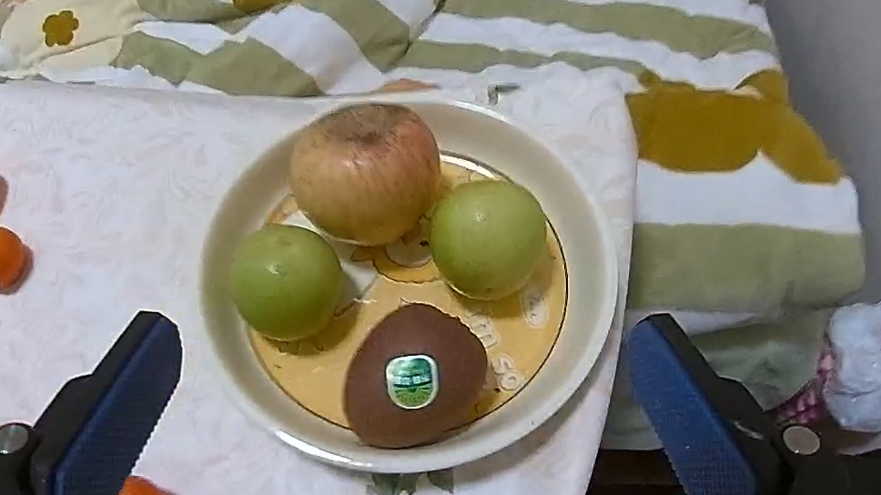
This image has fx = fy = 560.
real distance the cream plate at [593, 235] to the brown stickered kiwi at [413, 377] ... 4.4 inches
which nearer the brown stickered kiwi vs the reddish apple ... The brown stickered kiwi
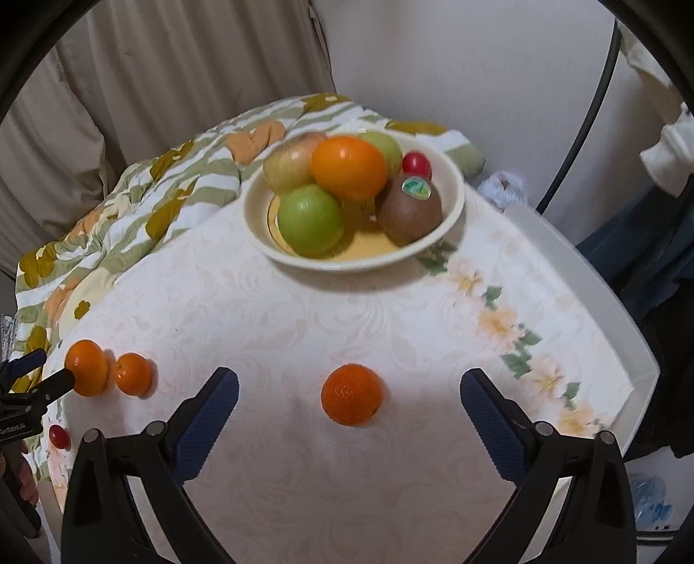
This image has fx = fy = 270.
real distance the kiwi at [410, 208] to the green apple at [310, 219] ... 2.8 inches
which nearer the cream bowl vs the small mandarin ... The small mandarin
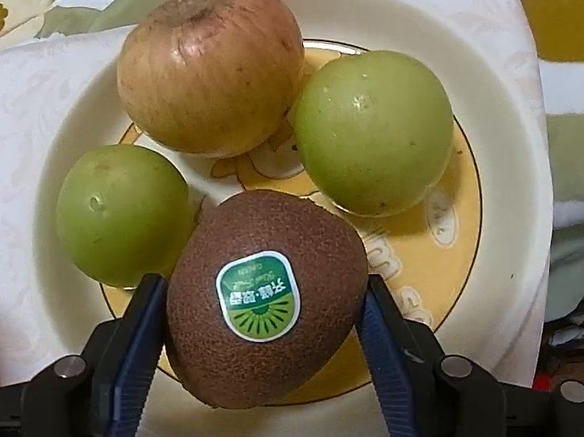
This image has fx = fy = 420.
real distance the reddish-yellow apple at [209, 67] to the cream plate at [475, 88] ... 4.0 inches
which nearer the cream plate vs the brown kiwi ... The brown kiwi
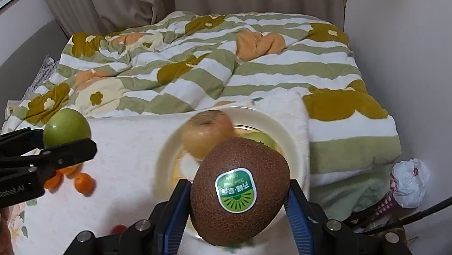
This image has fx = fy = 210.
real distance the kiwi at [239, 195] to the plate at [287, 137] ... 7.8 inches
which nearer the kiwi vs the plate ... The kiwi
